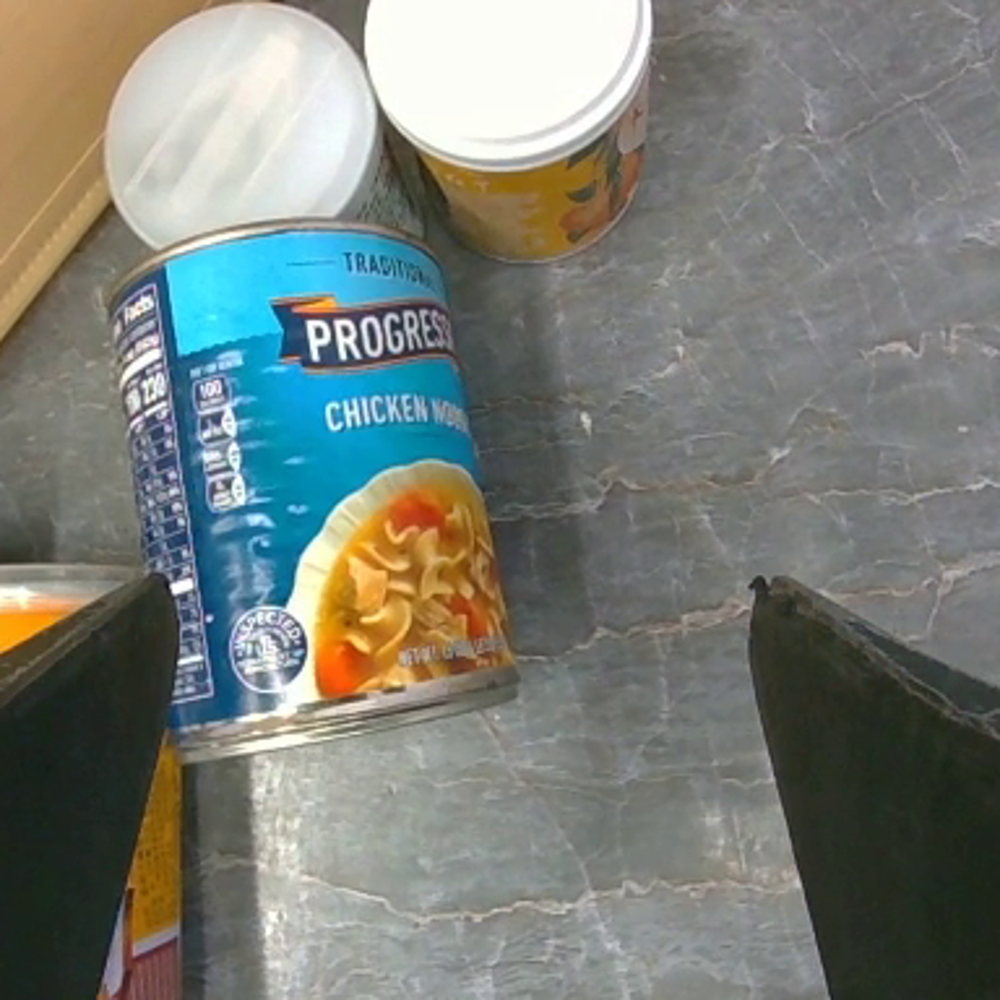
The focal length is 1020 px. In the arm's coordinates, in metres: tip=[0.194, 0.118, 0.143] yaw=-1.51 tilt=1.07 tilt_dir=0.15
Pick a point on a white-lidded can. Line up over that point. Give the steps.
White-lidded can: pixel (243, 118)
Going straight down, the gripper lands at: (543, 640)
Offset right in the picture: about -0.063 m
Offset up in the picture: about 0.120 m
Picture right, in the arm's axes = (cos(yaw), sin(yaw)) = (cos(-1.51), sin(-1.51)) = (0.061, -0.998)
Picture up, in the arm's axes = (-sin(yaw), cos(yaw)) = (0.998, 0.061)
Move = offset right * picture right + offset up * picture up = -0.063 * (0.061, -0.998) + 0.120 * (0.998, 0.061) = (0.116, 0.070) m
Target = tip + move = (0.194, 0.118) + (0.116, 0.070) = (0.310, 0.188) m
Distance to move = sqrt(0.116^2 + 0.070^2) = 0.135 m
Lined up before the move (within 0.02 m)? 0.135 >= 0.02, so no
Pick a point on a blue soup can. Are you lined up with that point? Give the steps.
Blue soup can: pixel (319, 535)
Going straight down, the gripper lands at: (543, 640)
Offset right in the picture: about -0.039 m
Offset up in the picture: about 0.018 m
Picture right, in the arm's axes = (cos(yaw), sin(yaw)) = (cos(-1.51), sin(-1.51)) = (0.061, -0.998)
Picture up, in the arm's axes = (-sin(yaw), cos(yaw)) = (0.998, 0.061)
Move = offset right * picture right + offset up * picture up = -0.039 * (0.061, -0.998) + 0.018 * (0.998, 0.061) = (0.016, 0.040) m
Target = tip + move = (0.194, 0.118) + (0.016, 0.040) = (0.210, 0.158) m
Distance to move = sqrt(0.016^2 + 0.040^2) = 0.043 m
Lined up (within 0.02 m)? 0.043 >= 0.02, so no
